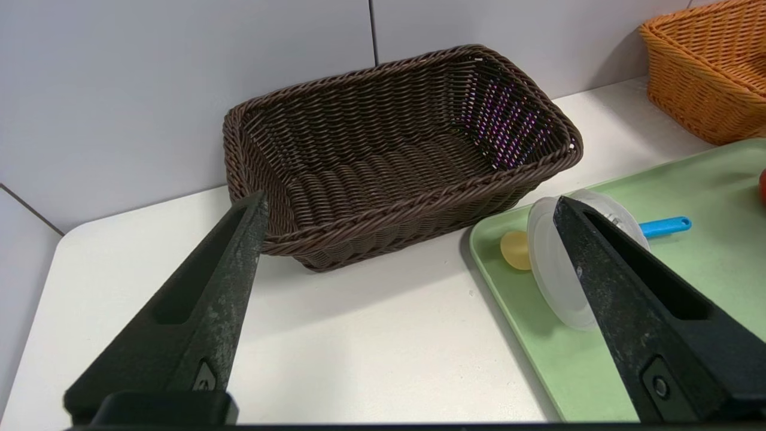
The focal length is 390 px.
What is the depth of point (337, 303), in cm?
36.0
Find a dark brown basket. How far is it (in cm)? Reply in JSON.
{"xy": [395, 150], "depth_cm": 46.9}
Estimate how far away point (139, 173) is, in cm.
42.8
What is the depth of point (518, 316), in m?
0.332
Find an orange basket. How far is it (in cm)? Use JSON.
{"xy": [706, 41], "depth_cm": 49.7}
